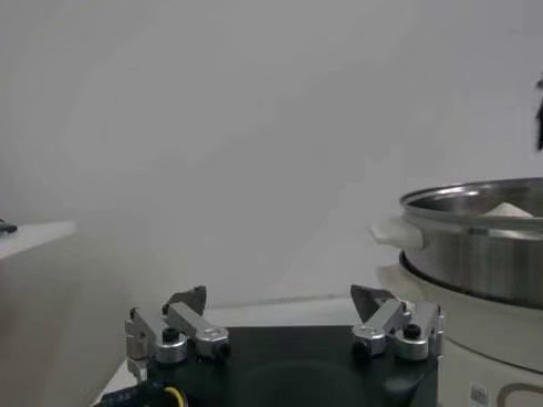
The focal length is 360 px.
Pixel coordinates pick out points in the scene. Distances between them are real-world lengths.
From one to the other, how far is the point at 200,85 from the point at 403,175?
41.1 cm

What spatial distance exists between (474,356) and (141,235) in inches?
22.93

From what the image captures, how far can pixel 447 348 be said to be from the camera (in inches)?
13.50

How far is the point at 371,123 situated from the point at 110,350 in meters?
0.688

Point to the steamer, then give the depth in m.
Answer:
(523,249), 0.278 m

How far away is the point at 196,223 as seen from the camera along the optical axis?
700 millimetres

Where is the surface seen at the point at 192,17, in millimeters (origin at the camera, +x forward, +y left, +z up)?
(648, 141, 334)

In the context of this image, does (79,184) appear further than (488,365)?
Yes

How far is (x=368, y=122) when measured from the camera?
0.675 m

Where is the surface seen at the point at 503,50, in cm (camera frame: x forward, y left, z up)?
(65.8, -41.5, 27.4)

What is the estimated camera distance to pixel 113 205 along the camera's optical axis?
69.3cm

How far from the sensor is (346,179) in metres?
0.689

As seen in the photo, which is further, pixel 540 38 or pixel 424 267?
pixel 540 38

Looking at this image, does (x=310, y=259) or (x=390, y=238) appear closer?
(x=390, y=238)

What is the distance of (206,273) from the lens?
0.714 m

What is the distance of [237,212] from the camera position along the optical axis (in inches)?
27.44

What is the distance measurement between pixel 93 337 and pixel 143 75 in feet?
1.744

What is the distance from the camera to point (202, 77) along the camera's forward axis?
662mm
